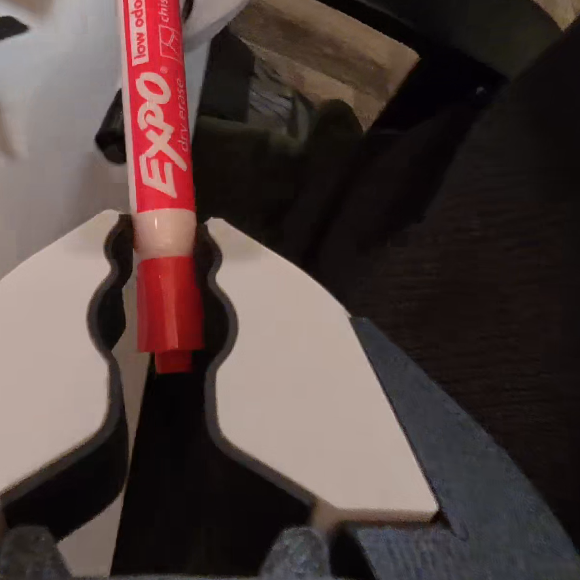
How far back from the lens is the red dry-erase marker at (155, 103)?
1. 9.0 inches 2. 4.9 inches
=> 2.
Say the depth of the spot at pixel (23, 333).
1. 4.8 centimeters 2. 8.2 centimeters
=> 2.
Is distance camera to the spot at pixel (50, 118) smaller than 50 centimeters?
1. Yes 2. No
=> 1.
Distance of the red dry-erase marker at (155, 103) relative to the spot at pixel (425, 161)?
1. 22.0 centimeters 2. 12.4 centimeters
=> 1.
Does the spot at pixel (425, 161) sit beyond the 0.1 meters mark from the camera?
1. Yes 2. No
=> 1.
